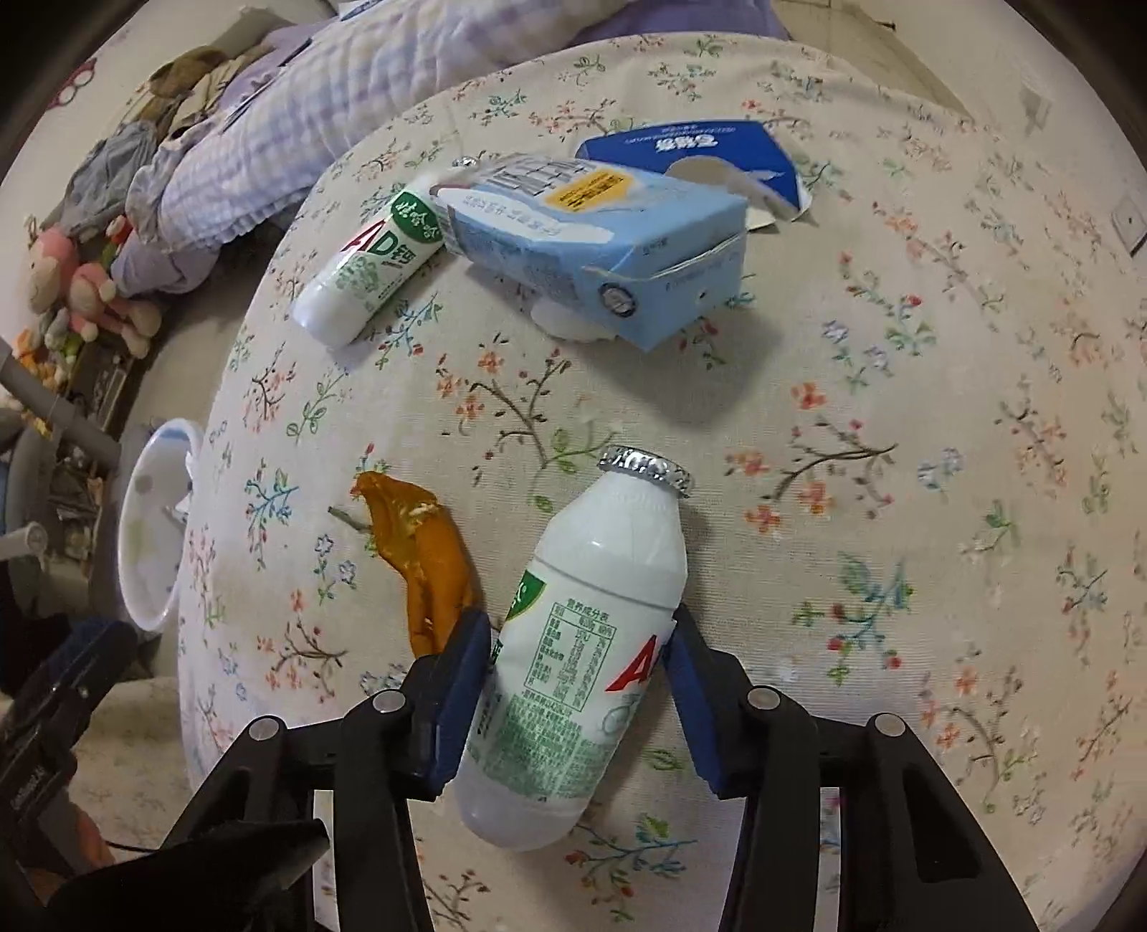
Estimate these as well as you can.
how wide the white drink bottle seen at [594, 631] is? 3.9 cm.
Order the blue carton seen at [594, 243] and the flowered tabletop seen at [895, 401] by distance to the camera: which is closest? The blue carton.
